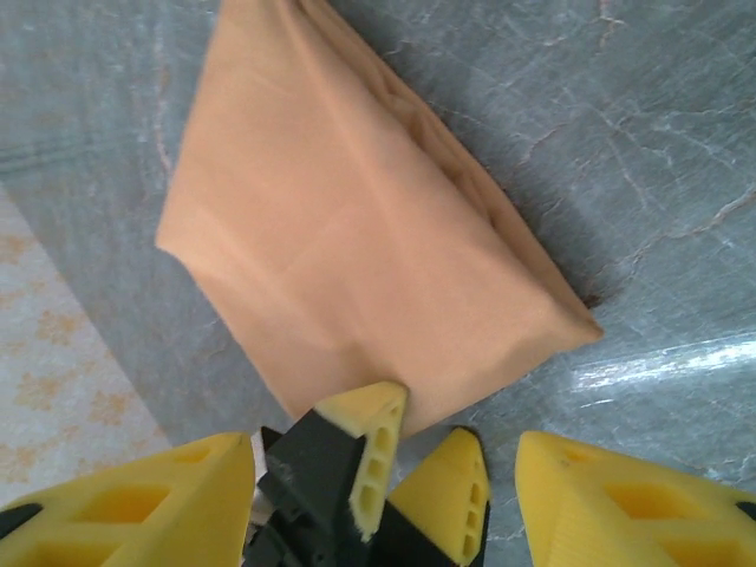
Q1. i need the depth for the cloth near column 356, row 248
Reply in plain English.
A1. The cloth near column 356, row 248 sits 20.0 cm from the camera.

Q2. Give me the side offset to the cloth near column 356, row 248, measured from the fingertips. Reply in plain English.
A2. Measured sideways from the fingers, the position of the cloth near column 356, row 248 is 1.2 cm to the left.

